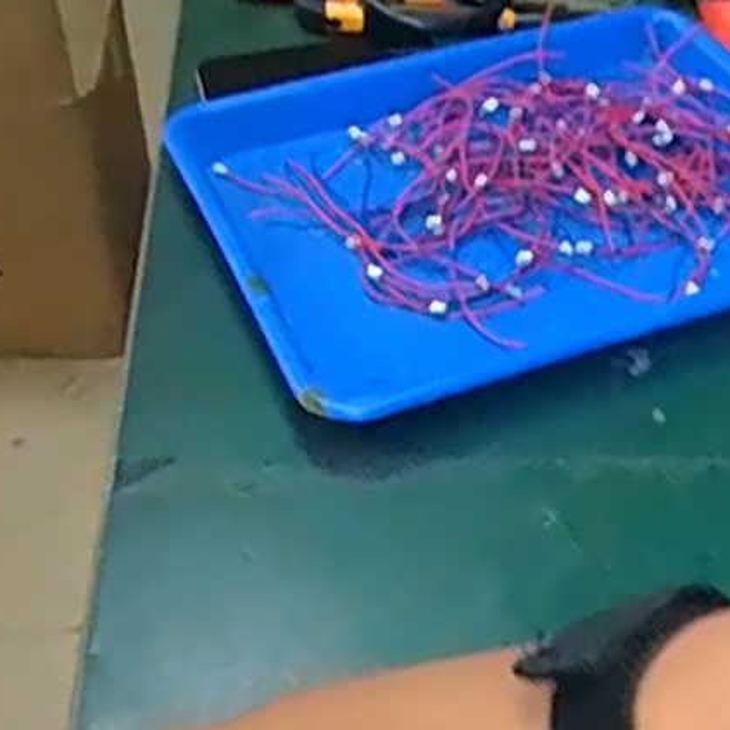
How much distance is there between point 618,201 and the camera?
0.605 metres

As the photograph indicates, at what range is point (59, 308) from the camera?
1.500 metres

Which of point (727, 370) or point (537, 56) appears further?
point (537, 56)

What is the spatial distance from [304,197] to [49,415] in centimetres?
97.2

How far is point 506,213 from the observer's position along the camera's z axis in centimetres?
60.0

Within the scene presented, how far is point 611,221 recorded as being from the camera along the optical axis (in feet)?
1.955

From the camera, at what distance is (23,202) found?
1374mm

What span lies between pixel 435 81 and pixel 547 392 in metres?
0.230

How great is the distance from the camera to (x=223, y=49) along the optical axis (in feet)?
2.380

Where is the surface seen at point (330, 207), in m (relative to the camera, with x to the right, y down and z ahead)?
(-0.018, -0.083, 0.606)

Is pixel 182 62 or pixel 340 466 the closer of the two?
pixel 340 466

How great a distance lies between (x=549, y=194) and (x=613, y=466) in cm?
17.0

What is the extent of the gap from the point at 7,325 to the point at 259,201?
0.995m

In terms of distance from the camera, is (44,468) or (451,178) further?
(44,468)

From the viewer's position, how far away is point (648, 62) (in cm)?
68.7

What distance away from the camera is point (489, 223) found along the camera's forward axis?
0.596 m

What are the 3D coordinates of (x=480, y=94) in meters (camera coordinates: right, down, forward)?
(0.067, -0.157, 0.665)

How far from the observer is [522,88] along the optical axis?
2.223 feet

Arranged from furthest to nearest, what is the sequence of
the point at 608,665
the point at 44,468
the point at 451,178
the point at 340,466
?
the point at 44,468, the point at 451,178, the point at 340,466, the point at 608,665

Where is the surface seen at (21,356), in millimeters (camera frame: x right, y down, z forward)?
(-468, -12, 1572)

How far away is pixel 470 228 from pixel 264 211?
0.348ft

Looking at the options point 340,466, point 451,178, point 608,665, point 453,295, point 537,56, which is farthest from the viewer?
point 537,56

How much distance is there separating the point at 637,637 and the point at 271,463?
292 millimetres
